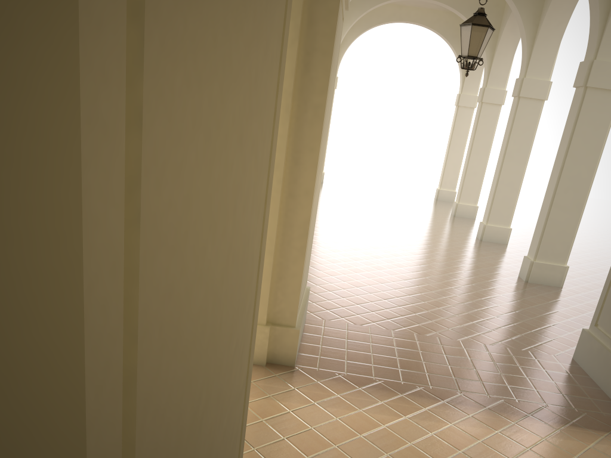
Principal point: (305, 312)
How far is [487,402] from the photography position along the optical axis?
531 cm

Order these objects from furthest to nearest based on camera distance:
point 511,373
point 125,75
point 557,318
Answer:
1. point 557,318
2. point 511,373
3. point 125,75

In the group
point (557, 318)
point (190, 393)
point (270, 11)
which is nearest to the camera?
point (190, 393)

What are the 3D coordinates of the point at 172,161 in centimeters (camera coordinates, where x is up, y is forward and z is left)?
(21, 74, 19)

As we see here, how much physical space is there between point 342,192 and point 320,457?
1612 centimetres

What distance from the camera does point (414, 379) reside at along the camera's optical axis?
5.59 m

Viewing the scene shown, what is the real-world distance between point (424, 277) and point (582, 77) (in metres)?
4.36

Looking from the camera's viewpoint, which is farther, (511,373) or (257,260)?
(511,373)

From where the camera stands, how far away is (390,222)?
1456 centimetres

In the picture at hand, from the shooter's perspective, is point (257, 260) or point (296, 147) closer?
point (257, 260)

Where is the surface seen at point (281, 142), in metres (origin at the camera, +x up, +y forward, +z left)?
(1.52, 4.68, 0.22)

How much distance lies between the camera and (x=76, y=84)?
0.46 m

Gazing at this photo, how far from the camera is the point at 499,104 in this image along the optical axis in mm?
16200

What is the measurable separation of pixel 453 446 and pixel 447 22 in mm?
18952

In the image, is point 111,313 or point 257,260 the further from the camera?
point 257,260

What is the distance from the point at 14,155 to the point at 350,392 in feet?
15.7

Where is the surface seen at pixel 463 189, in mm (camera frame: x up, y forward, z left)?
(4036, 17140, -5196)

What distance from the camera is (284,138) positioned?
15.3 ft

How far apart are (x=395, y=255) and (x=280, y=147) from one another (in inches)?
258

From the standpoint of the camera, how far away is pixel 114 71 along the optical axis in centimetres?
52

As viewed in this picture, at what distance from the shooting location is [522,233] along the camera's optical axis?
626 inches

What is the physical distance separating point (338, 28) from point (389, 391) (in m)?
3.44

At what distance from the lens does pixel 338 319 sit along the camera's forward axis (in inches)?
273
